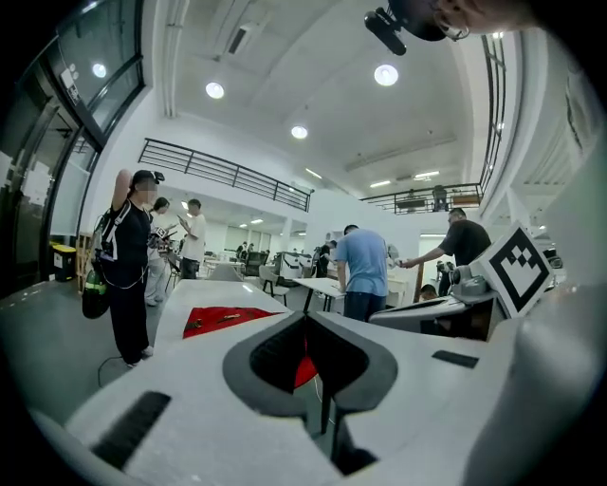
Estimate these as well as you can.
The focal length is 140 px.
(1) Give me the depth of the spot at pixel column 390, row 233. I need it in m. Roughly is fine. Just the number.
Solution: 3.3
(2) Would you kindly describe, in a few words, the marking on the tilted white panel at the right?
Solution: Black square marker with white blocks
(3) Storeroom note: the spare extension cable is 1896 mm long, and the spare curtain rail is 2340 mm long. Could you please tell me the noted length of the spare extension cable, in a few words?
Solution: 1896 mm
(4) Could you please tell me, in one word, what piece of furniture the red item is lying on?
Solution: Table
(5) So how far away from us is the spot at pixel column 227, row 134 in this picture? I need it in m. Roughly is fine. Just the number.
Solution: 3.8
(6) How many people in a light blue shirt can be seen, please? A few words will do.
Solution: One person
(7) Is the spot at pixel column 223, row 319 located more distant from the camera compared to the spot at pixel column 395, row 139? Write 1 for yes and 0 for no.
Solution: 0
